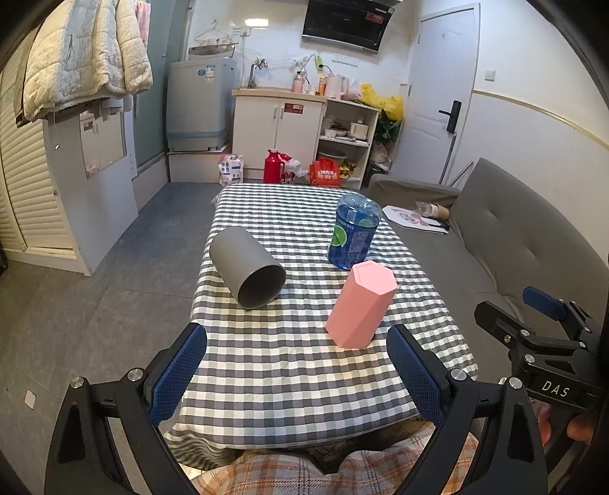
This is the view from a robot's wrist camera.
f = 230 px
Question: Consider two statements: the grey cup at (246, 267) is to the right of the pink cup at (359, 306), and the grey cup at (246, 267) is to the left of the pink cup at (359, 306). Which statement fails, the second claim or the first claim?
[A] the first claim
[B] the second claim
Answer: [A] the first claim

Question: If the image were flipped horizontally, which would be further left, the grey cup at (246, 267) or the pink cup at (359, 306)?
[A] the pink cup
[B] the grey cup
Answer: [A] the pink cup

